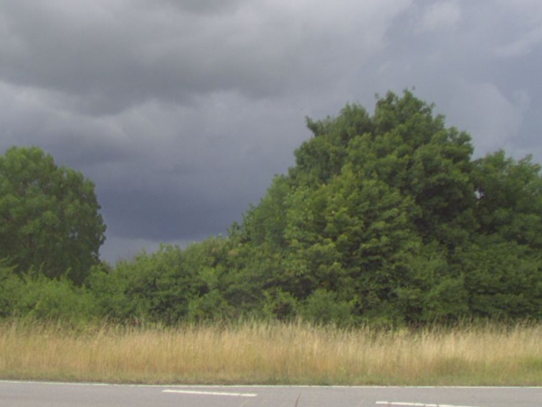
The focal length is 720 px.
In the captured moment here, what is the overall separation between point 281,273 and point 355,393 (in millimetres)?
14460

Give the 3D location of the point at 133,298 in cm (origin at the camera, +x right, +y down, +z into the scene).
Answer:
(-485, 324, 2489)

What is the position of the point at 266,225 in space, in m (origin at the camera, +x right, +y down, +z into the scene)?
(-0.23, 0.81, 27.89)

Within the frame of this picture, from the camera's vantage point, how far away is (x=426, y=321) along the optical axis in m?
25.5

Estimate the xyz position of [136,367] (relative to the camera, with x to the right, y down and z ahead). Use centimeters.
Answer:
(-283, 337, 1469)

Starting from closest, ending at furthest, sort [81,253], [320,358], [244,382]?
1. [244,382]
2. [320,358]
3. [81,253]

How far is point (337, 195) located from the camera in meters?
26.8

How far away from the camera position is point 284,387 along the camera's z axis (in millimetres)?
11606

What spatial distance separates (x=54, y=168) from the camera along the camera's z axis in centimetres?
3179

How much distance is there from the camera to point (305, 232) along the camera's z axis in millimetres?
26776

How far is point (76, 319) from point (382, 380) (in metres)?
13.2

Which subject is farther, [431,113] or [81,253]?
[431,113]

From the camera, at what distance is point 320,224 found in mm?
28093

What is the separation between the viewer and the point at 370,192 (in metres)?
27.6

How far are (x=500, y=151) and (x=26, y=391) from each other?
26.2 metres

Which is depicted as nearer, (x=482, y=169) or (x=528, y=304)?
(x=528, y=304)

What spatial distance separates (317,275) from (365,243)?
244cm

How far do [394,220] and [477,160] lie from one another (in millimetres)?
5772

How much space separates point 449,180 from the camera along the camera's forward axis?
28484 mm

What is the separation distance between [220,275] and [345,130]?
31.2 feet

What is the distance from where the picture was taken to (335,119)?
33.2 meters

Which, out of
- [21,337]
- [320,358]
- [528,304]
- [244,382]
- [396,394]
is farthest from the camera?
[528,304]

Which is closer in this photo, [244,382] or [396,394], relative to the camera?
[396,394]
